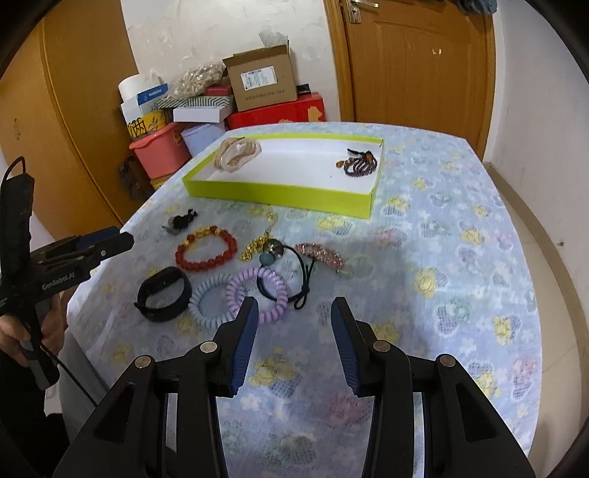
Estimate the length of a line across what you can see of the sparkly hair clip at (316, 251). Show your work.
Actual size ≈ 4.8 cm
Endpoints: (299, 243), (344, 265)
Size in pixels = sqrt((344 - 299)^2 + (265 - 243)^2) = 50 px
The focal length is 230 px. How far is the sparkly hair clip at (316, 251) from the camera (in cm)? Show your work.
Depth = focal length * actual size / size in pixels = 230 * 4.8 / 50 = 22.1 cm
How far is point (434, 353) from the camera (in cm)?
12.8
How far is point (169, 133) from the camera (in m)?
0.74
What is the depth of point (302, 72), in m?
0.79
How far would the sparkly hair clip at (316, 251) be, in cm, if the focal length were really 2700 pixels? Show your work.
Depth = focal length * actual size / size in pixels = 2700 * 4.8 / 50 = 259.2 cm
